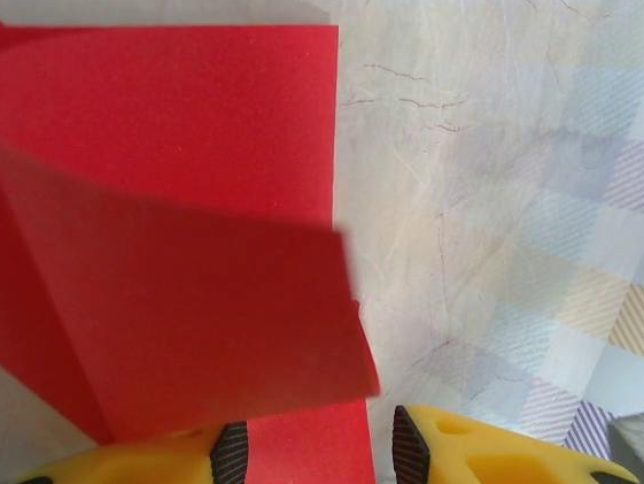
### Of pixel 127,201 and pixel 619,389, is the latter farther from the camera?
yep

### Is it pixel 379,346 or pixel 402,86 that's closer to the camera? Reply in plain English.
Closer: pixel 402,86

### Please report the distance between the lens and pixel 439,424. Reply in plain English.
Roughly 3.1 in.

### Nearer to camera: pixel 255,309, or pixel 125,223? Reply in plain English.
Pixel 125,223, by the look of it.

